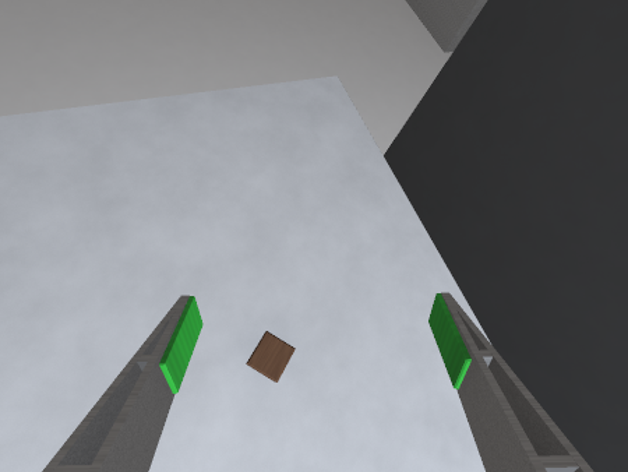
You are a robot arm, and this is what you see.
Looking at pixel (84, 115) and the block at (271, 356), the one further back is pixel (84, 115).
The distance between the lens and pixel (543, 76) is 0.457 m.
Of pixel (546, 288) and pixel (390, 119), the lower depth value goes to pixel (546, 288).
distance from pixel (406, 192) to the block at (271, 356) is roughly 0.658 m
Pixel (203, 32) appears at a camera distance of 1.385 m.
